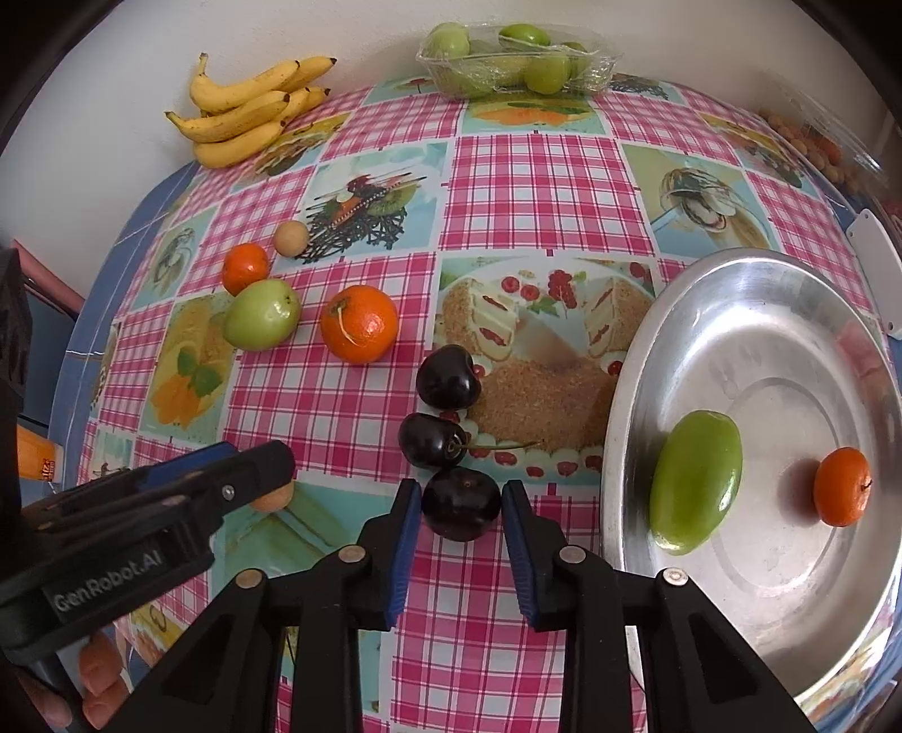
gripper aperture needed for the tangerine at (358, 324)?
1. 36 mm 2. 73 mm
1. 36 mm
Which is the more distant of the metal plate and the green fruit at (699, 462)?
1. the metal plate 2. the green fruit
1. the metal plate
